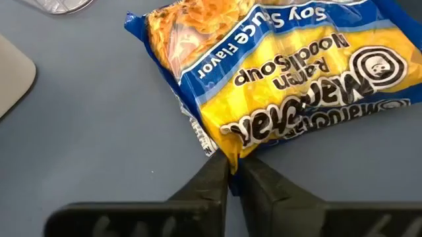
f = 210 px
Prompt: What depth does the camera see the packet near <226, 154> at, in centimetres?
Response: 9.1 cm.

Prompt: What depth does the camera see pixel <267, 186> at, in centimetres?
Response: 6.7 cm.

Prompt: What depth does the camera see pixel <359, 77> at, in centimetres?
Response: 9.5 cm.

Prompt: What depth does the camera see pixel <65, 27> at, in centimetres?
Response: 17.7 cm.

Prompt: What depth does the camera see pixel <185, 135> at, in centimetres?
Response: 12.0 cm.

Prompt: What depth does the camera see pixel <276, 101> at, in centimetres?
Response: 9.0 cm.

